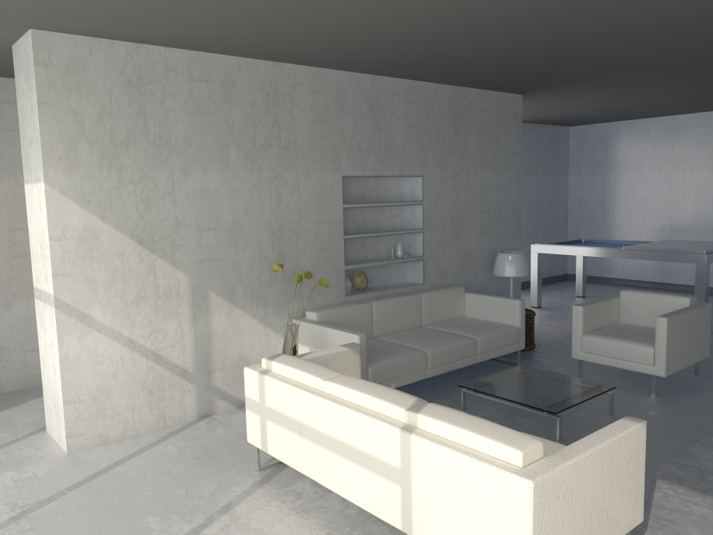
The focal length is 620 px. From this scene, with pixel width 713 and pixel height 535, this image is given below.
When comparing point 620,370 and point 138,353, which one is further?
point 620,370

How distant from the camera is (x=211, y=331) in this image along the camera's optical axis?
4339 mm

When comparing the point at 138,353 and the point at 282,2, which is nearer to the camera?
the point at 282,2

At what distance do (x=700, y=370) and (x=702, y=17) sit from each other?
2.89 m

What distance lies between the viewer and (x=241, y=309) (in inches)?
177

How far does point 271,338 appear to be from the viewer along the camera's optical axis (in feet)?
15.3

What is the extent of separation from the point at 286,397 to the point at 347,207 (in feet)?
7.36

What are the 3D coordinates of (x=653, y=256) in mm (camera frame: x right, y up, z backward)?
(3232, 125, -6719)

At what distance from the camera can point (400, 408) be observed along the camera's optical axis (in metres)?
2.57

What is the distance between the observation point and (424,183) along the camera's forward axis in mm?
5587

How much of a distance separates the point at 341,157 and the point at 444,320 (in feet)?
5.71

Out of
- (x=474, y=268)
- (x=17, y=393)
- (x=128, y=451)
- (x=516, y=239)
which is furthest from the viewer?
(x=516, y=239)

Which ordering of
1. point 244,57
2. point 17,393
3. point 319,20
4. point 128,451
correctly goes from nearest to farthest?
1. point 319,20
2. point 128,451
3. point 244,57
4. point 17,393

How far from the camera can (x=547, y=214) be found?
383 inches

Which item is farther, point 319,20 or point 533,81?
point 533,81

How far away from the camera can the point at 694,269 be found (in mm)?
8682

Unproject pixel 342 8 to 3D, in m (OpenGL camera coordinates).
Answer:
(-0.07, 1.36, -3.23)

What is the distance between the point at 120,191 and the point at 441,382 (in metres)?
2.81

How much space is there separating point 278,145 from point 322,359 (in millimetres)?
1737

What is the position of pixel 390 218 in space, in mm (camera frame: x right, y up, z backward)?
(315, 449, -5649)

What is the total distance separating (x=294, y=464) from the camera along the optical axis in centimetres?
312

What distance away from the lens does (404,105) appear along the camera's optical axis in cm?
536

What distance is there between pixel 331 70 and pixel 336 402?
2958 mm
